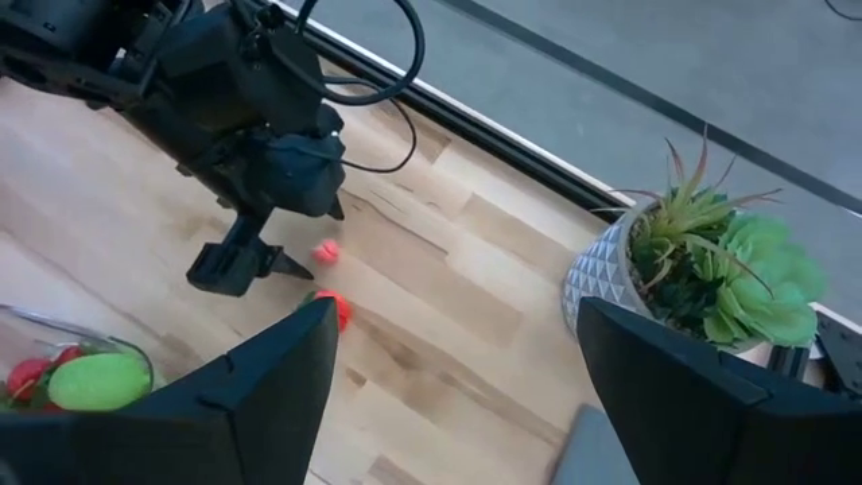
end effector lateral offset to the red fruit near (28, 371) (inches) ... left 13.0
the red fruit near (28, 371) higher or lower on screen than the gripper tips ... lower
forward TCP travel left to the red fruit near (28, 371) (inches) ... 7.6
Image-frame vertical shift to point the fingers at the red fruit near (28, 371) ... down
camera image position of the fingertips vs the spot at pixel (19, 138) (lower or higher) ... lower
